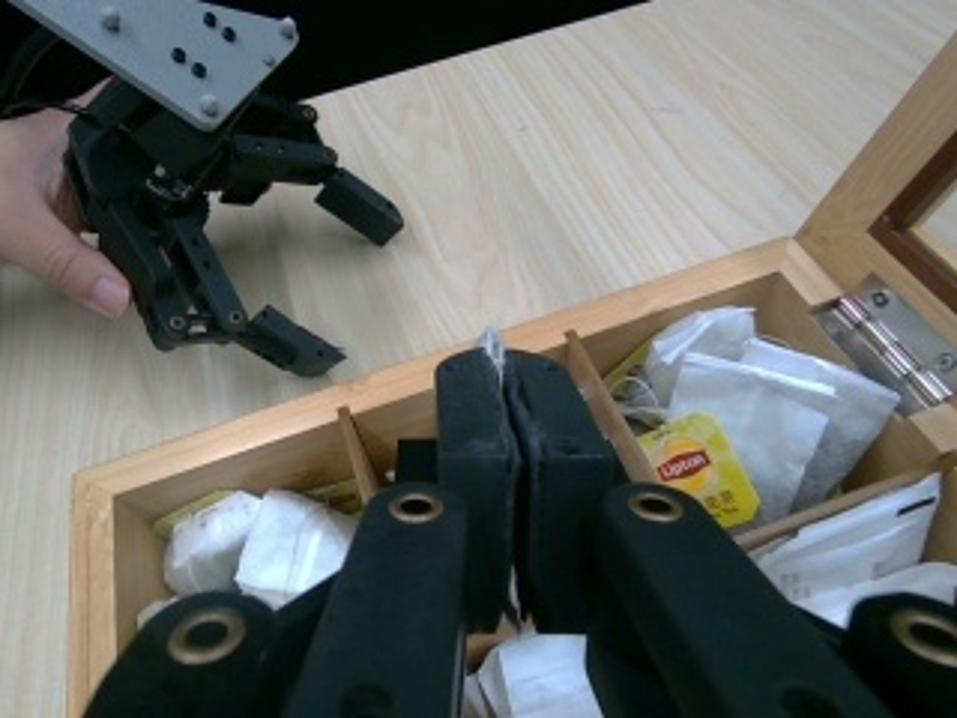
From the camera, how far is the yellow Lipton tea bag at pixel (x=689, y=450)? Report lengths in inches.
That's 7.0 inches.
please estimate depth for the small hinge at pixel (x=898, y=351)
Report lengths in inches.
The small hinge at pixel (x=898, y=351) sits about 6.9 inches away.
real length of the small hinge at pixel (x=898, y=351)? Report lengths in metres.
I'd guess 0.036 metres.
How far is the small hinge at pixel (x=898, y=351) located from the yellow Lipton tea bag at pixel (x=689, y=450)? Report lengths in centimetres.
About 6.2 centimetres.
